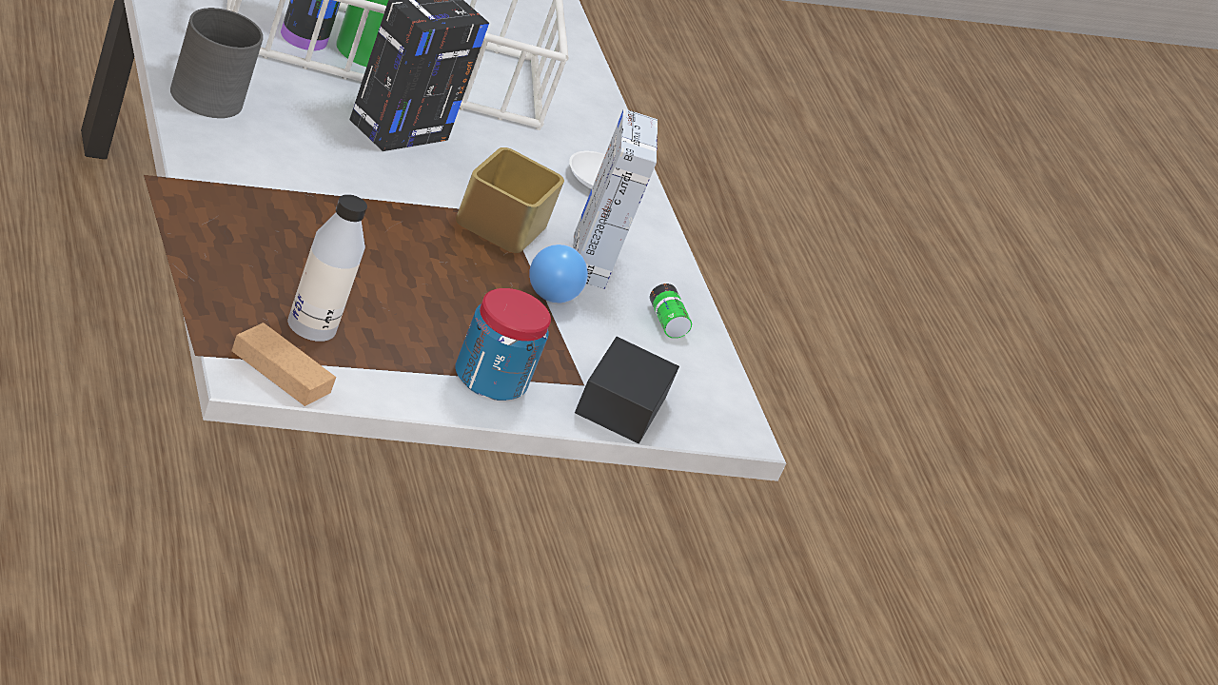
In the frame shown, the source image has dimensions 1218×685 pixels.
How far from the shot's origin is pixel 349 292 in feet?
8.777

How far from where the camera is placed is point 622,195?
2885 millimetres

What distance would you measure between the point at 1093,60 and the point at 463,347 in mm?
3950

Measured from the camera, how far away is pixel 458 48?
300.7cm

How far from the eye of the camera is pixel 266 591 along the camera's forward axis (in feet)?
12.367

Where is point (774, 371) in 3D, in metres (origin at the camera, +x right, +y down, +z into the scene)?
(0.303, 0.053, 4.711)

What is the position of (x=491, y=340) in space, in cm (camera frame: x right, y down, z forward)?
(-12.2, -0.2, 266.2)

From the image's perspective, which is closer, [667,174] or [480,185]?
[480,185]

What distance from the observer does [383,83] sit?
301.2cm

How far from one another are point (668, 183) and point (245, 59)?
226.7cm

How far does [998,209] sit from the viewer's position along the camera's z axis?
553.0 cm

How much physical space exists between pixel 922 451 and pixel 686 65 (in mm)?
1288

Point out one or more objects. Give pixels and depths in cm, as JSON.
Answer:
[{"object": "box", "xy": [284, 363], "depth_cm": 259.6}, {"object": "battery", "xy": [670, 310], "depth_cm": 291.0}]

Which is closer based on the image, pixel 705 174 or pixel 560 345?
pixel 560 345

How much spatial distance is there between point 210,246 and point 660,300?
0.519m

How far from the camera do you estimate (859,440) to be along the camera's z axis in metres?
4.623

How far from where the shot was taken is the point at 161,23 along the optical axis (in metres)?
3.104
